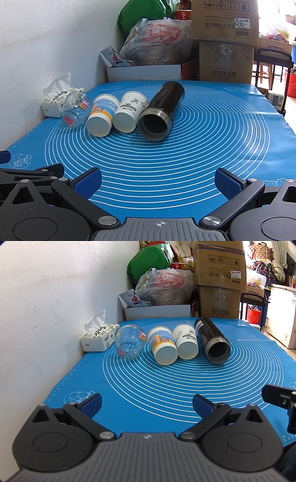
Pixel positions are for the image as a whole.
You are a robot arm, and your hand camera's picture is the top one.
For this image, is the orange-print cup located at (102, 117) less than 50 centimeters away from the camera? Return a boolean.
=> true
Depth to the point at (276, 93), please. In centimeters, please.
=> 65.7
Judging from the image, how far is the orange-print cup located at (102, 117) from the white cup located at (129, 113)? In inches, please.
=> 2.1
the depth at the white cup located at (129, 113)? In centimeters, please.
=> 34.3
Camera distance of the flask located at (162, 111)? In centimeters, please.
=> 30.2
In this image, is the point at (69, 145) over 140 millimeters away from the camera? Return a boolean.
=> true
